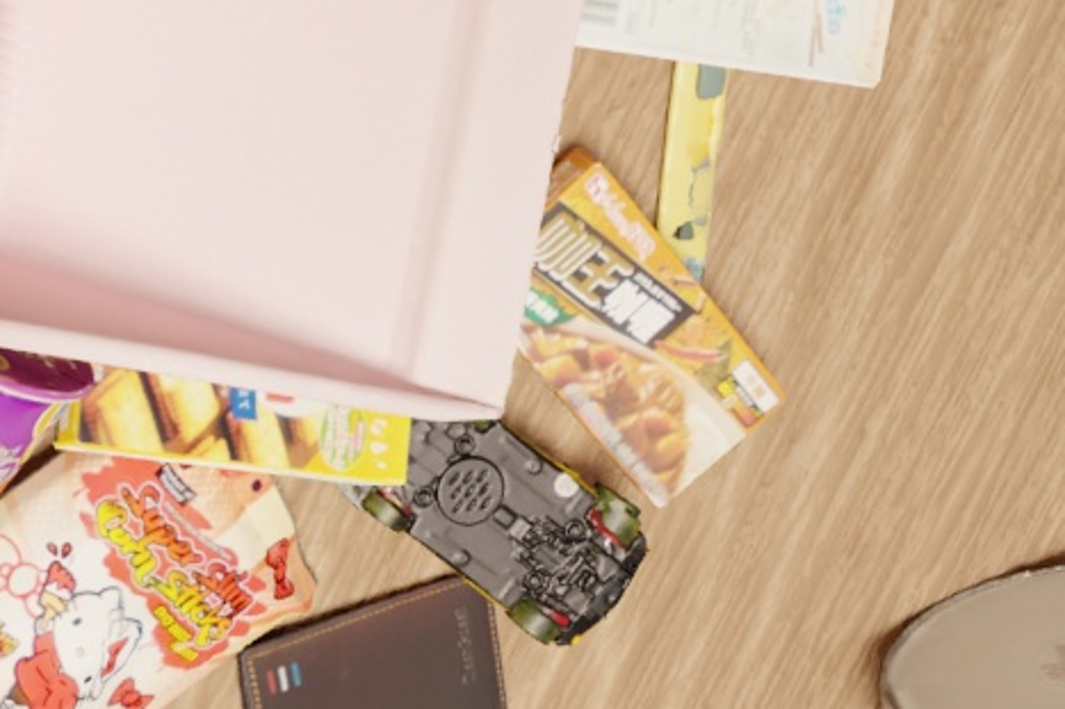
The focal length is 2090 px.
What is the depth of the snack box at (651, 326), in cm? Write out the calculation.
Endpoints: (555, 161), (764, 419)
True size ≈ 14.1 cm
Apparent size = sqrt((764 - 555)^2 + (419 - 161)^2) = 332 px
Depth = focal length * true size / apparent size = 2090 * 14.1 / 332 = 88.8 cm
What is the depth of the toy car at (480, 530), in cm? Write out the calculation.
Endpoints: (411, 434), (623, 595)
True size ≈ 11.3 cm
Apparent size = sqrt((623 - 411)^2 + (595 - 434)^2) = 266 px
Depth = focal length * true size / apparent size = 2090 * 11.3 / 266 = 88.8 cm
